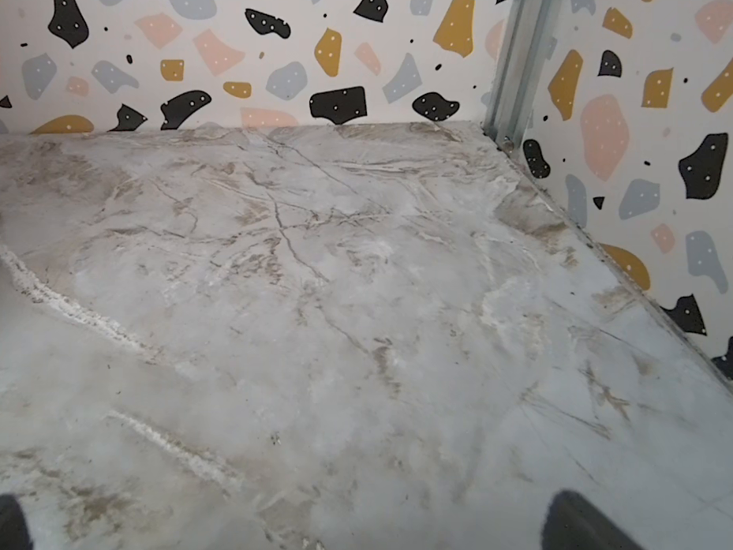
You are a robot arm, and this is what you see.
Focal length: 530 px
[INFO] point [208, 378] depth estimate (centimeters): 25.3
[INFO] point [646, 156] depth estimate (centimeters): 41.6
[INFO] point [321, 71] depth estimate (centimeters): 48.6
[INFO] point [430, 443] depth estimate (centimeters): 24.7
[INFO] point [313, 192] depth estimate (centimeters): 39.0
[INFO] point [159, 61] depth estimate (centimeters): 44.1
